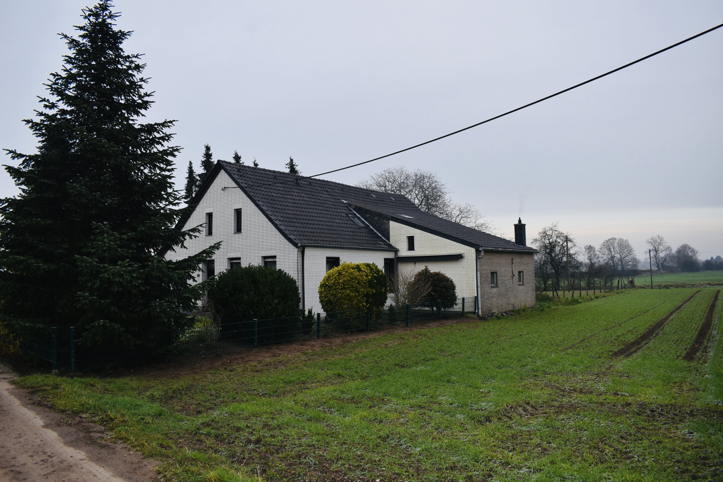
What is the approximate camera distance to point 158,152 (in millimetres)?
10656

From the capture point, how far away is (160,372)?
32.0 ft

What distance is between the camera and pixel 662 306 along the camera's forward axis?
88.2 feet

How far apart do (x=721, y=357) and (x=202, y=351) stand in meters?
13.5

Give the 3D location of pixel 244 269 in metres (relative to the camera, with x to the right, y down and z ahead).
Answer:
(-3.56, 0.87, 13.08)

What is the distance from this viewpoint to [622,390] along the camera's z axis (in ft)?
26.4

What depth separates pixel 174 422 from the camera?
6469 millimetres

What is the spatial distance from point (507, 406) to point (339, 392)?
9.96 ft

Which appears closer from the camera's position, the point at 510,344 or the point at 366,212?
the point at 510,344

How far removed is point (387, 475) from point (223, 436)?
2454mm

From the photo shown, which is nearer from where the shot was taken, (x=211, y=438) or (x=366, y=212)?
(x=211, y=438)

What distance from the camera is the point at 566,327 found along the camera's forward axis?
17.2m

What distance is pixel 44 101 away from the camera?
10125 mm

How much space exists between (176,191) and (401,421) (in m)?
7.83

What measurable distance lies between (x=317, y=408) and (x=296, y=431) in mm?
1200

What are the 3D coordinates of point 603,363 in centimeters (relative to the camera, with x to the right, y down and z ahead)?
(599, 303, 1066)

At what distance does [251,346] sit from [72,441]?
6.95 m

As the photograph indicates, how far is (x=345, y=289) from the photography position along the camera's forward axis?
1550 centimetres

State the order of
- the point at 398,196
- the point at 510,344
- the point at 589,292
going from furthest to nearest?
the point at 589,292 → the point at 398,196 → the point at 510,344

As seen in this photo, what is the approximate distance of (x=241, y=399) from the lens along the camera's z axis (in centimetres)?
785

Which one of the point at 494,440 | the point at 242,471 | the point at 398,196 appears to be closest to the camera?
the point at 242,471

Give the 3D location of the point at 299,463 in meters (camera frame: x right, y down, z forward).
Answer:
(-0.72, 2.61, 5.05)
